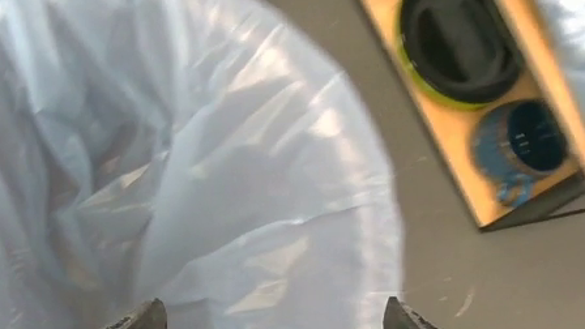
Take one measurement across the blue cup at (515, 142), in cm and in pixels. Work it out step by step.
True size ≈ 8.3 cm
Endpoints: (494, 108), (538, 179)
Size in pixels = √((538 − 494)² + (179 − 108)²) = 84 px
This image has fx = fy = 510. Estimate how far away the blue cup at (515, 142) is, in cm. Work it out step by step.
Depth = focal length × true size / size in pixels = 510 × 8.3 / 84 = 50.4 cm
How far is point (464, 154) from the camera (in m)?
0.54
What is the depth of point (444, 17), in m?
0.54
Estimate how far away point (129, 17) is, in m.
0.21
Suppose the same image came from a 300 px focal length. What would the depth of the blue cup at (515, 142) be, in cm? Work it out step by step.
Depth = focal length × true size / size in pixels = 300 × 8.3 / 84 = 29.6 cm
